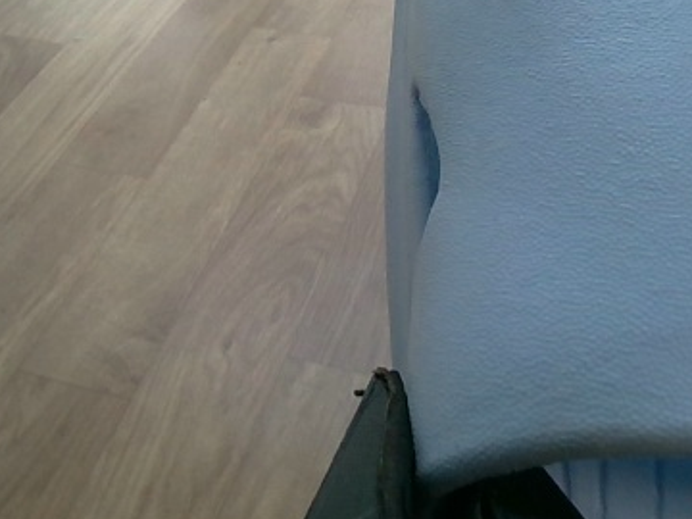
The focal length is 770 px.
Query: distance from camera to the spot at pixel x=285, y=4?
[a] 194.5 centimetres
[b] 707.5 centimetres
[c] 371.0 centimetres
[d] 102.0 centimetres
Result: d
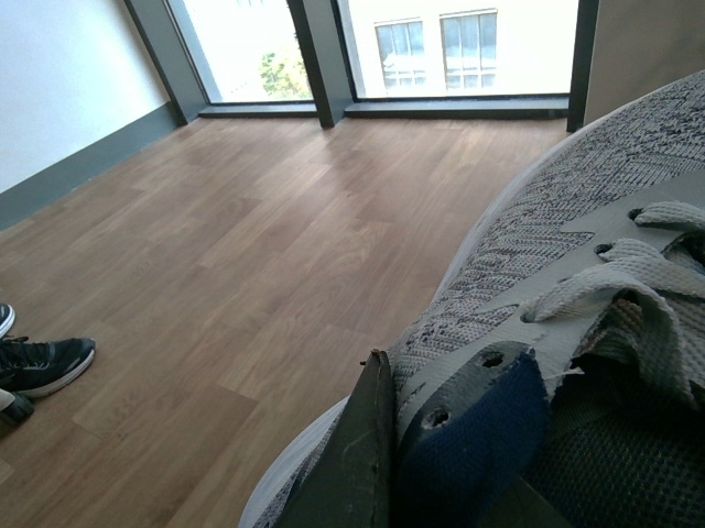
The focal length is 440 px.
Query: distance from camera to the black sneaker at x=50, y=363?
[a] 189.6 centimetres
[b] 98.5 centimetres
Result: b
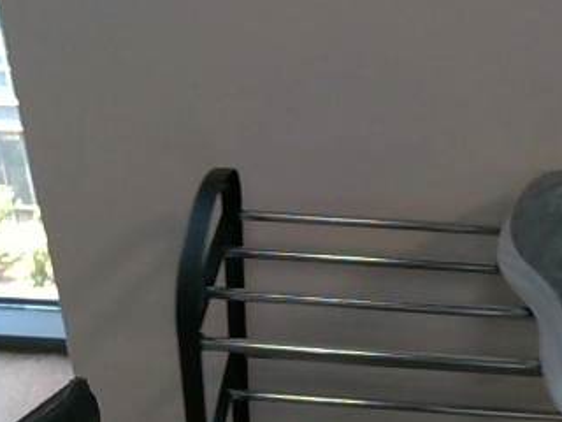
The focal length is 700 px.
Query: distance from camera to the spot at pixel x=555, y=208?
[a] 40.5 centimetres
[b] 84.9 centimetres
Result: a
